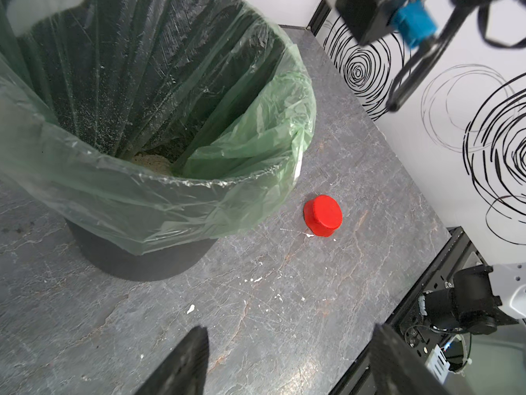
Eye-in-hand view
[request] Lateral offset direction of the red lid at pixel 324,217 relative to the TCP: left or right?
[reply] right
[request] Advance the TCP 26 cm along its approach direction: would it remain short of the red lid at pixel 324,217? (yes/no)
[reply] yes
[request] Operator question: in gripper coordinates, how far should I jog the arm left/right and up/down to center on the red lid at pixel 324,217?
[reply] 6.2 cm right, 17.1 cm down
